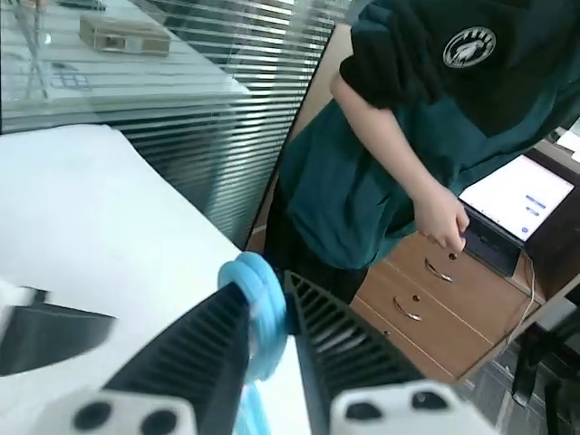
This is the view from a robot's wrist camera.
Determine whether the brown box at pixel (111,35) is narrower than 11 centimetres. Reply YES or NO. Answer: YES.
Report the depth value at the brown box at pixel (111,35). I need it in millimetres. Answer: ~677 millimetres.
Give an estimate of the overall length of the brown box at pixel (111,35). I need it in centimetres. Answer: ~16 centimetres.
